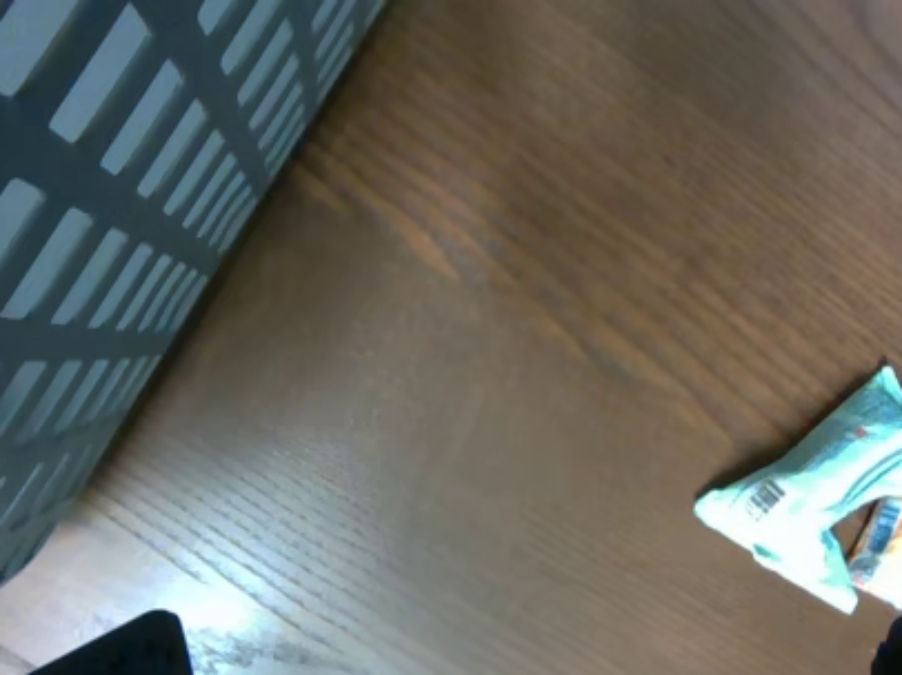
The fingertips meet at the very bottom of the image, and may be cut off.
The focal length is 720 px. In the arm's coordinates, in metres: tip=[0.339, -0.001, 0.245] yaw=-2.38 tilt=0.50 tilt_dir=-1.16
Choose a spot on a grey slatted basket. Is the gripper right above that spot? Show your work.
Grey slatted basket: pixel (16, 265)
Spot straight below the gripper: (424, 475)
Gap right in the picture ≈ -0.091 m
Gap up in the picture ≈ 0.061 m
Picture right, in the arm's axes = (cos(yaw), sin(yaw)) = (cos(-2.38), sin(-2.38)) = (-0.724, -0.690)
Picture up, in the arm's axes = (-sin(yaw), cos(yaw)) = (0.690, -0.724)
Move = gap right · picture right + gap up · picture up = -0.091 · (-0.724, -0.690) + 0.061 · (0.690, -0.724) = (0.108, 0.019) m
New position = tip + move = (0.339, -0.001) + (0.108, 0.019) = (0.447, 0.018) m
Distance to move = √(0.108² + 0.019²) = 0.110 m
Lined up (within 0.02 m)? 0.110 ≥ 0.02, so no
